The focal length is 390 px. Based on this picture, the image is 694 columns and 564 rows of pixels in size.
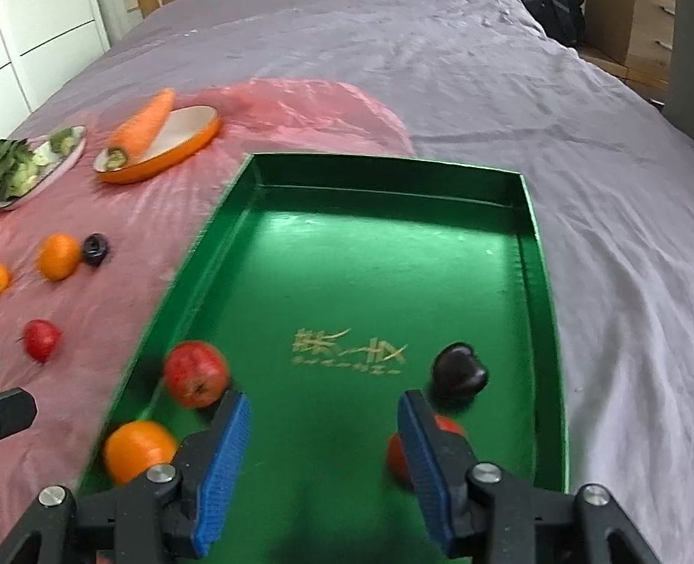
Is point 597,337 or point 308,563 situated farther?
point 597,337

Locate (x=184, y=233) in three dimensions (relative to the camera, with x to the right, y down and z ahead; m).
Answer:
(-0.125, -0.038, 0.277)

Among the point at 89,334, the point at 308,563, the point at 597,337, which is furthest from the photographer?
the point at 89,334

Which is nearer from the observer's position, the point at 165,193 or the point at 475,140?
the point at 165,193

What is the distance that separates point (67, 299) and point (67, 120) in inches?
20.89

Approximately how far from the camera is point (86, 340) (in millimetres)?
220

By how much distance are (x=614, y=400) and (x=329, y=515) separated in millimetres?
166

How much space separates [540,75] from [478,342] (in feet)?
1.799

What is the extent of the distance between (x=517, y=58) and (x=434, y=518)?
2.495 ft

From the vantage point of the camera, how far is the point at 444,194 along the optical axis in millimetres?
293

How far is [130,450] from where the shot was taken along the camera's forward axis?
0.146 m

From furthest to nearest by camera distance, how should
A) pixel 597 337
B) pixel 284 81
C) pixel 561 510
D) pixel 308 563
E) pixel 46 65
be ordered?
pixel 46 65
pixel 284 81
pixel 597 337
pixel 308 563
pixel 561 510

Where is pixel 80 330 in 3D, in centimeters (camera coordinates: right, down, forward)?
(-19.0, 3.3, 22.6)

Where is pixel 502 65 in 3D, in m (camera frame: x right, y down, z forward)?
(0.272, -0.373, 0.548)

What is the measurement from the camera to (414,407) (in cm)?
10.8

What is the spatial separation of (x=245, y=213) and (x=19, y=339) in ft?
0.744

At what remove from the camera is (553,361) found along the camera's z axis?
0.170 metres

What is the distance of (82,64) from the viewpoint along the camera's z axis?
48.64 inches

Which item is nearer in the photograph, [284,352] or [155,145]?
[284,352]

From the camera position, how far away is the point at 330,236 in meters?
0.273

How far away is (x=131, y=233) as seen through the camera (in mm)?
288

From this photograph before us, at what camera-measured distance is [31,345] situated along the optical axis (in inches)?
8.20

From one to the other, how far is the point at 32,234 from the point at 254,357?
0.339 meters
